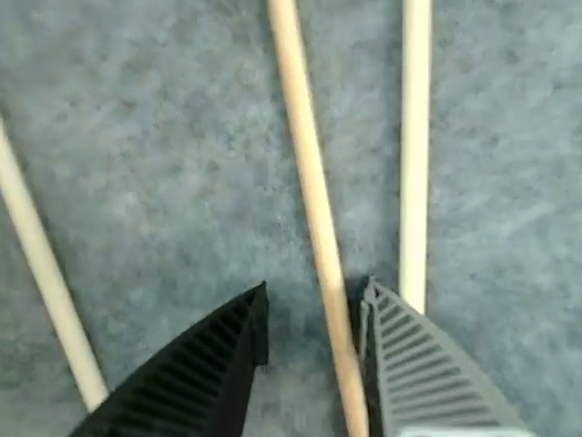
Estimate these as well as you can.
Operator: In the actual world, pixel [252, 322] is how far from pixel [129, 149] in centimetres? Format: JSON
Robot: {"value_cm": 5.3}
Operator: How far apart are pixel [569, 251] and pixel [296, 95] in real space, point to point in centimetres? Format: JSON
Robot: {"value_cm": 7.4}
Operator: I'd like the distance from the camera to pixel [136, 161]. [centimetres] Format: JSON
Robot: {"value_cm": 12.7}
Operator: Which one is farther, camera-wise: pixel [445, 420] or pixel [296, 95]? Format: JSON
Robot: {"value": "pixel [296, 95]"}
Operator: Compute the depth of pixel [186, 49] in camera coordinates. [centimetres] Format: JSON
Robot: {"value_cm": 12.1}
